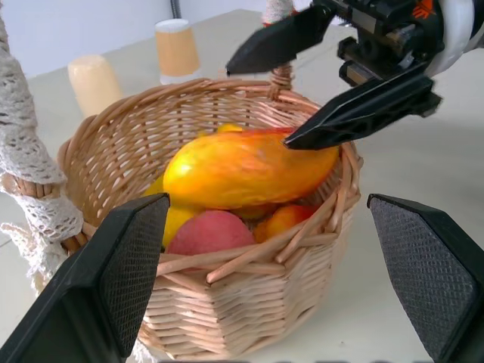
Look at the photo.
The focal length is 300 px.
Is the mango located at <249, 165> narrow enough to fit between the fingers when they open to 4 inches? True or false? true
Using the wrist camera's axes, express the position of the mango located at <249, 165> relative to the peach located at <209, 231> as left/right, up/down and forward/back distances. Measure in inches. right: 1.0 inches / up: 1.6 inches / back: 0.0 inches
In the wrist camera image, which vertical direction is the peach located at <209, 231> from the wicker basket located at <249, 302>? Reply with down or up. up
